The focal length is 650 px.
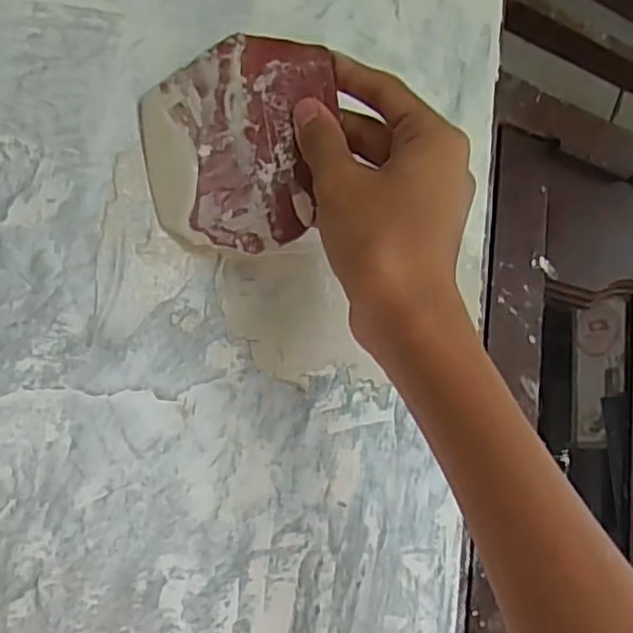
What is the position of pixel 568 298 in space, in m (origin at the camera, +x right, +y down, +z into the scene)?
(0.193, -0.014, 0.498)

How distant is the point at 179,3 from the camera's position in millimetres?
331

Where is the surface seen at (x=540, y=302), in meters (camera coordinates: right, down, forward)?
(0.163, -0.010, 0.475)

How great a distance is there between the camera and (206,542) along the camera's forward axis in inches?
12.21

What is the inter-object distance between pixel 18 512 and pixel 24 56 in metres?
0.202

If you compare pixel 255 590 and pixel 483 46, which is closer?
pixel 255 590

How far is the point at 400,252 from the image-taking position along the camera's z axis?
24.3cm

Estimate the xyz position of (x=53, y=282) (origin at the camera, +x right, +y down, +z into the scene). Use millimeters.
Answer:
(-117, -15, 291)

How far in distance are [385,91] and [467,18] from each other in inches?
7.02

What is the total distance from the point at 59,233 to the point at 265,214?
0.307 feet

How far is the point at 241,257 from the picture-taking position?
33.4 cm

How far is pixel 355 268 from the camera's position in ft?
0.823

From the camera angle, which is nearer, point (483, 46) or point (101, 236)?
point (101, 236)

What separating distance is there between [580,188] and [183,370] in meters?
0.351

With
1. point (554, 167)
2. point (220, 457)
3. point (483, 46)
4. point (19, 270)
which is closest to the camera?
point (19, 270)

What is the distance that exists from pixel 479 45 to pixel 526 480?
31.5 centimetres

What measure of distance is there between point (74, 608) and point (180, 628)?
0.049 m

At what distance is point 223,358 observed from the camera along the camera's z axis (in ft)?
1.065

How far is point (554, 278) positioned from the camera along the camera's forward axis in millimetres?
486

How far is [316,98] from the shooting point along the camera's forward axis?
0.976 ft

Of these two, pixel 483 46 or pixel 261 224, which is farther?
pixel 483 46

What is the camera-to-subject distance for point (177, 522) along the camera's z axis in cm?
30.5

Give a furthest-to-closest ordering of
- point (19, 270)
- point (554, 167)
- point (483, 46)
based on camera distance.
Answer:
point (554, 167) → point (483, 46) → point (19, 270)
